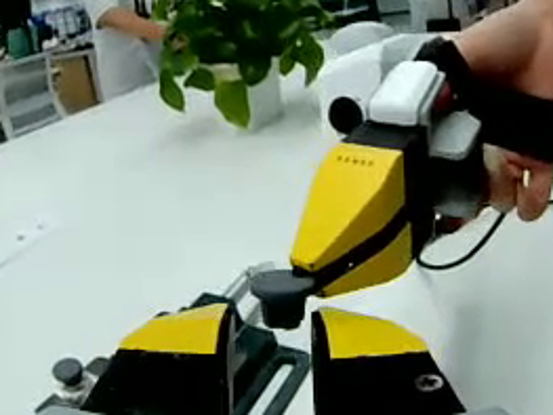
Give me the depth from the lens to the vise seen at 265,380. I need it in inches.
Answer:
11.2 in.
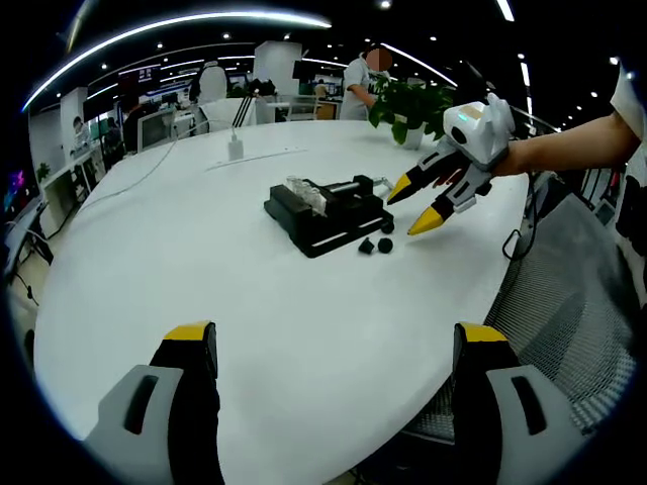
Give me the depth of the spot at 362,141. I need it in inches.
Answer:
30.5 in.
